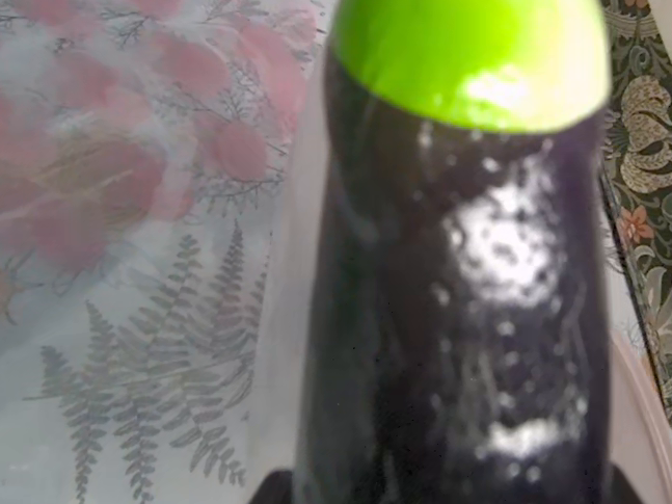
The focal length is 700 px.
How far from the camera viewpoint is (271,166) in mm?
332

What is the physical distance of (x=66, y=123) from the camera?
0.28 metres

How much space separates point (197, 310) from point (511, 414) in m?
0.24

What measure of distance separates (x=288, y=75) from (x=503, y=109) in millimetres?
301

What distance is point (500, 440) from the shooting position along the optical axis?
0.07m

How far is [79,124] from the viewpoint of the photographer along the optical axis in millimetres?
286

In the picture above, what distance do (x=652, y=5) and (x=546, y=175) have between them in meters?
0.46

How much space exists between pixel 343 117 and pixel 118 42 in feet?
0.87

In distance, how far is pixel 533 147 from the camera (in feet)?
0.20

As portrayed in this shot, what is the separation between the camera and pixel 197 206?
30.6 cm

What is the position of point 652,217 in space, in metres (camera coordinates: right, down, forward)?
(0.224, -0.023, 0.473)

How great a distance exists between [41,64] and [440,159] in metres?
0.26

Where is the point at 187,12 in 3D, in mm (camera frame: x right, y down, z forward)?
(-68, -106, 328)

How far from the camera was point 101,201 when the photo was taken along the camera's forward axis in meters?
0.28

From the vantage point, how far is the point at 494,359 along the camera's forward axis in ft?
0.21

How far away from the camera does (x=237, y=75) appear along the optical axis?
334 mm

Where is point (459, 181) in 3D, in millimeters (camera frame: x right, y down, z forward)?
(12, -6, 63)

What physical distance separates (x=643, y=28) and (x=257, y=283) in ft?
1.07
